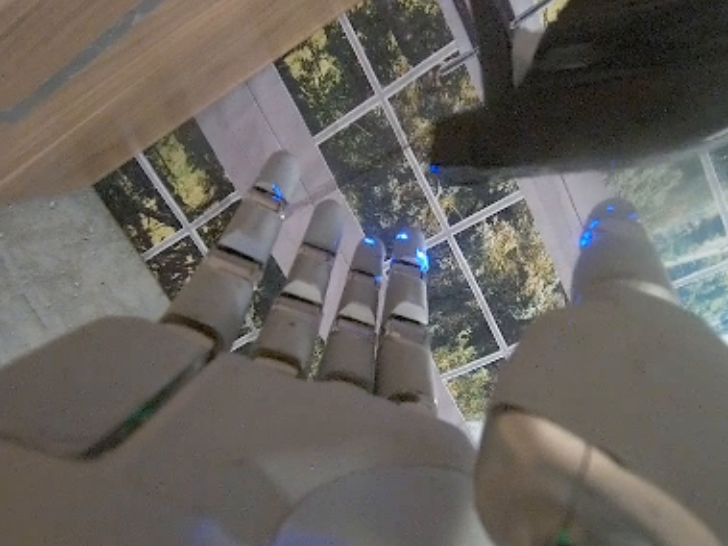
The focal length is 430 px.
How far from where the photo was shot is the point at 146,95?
52.0 centimetres

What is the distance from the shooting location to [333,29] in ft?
1.887

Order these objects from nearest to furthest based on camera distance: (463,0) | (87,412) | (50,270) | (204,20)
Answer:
(87,412)
(204,20)
(463,0)
(50,270)

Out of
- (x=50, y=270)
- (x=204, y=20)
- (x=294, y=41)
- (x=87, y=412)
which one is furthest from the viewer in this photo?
(x=50, y=270)

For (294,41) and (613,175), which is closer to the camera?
(613,175)

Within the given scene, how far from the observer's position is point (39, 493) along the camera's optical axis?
0.053 metres

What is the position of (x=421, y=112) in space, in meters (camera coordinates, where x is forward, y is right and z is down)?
(0.573, 0.081, -0.198)

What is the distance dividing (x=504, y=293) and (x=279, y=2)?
1.423 feet

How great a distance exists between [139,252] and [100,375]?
0.788 metres

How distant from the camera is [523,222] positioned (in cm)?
57.4

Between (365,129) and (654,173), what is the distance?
381mm

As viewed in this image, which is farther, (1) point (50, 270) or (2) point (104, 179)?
(2) point (104, 179)

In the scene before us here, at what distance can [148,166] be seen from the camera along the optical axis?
0.725m

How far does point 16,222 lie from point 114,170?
0.145 meters

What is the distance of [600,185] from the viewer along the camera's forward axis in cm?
53.0

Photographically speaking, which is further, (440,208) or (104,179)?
(104,179)

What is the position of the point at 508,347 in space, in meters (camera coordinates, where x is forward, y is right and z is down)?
(0.634, 0.224, 0.105)

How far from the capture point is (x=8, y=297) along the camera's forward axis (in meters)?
0.599

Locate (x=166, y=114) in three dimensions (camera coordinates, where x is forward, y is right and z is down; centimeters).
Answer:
(60.5, -25.4, -19.1)

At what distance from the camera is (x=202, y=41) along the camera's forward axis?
464 mm

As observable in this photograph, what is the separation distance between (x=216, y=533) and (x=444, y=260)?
589mm

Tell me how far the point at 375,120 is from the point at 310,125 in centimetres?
9.6

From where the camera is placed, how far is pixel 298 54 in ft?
1.962
